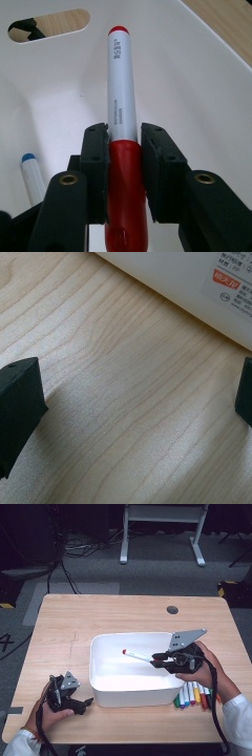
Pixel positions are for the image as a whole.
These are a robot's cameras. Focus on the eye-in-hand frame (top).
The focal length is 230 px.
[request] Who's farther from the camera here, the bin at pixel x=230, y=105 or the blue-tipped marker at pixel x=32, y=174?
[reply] the blue-tipped marker
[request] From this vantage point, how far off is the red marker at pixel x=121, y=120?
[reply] 11 centimetres
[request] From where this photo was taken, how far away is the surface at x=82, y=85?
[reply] 29 centimetres
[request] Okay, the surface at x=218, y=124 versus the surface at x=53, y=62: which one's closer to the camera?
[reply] the surface at x=218, y=124
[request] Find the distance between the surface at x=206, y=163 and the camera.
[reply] 22 centimetres
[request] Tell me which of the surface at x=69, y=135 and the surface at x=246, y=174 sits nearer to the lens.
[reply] the surface at x=246, y=174
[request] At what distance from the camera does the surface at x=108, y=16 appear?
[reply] 24 centimetres
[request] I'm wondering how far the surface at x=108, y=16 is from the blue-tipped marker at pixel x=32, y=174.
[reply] 18 centimetres
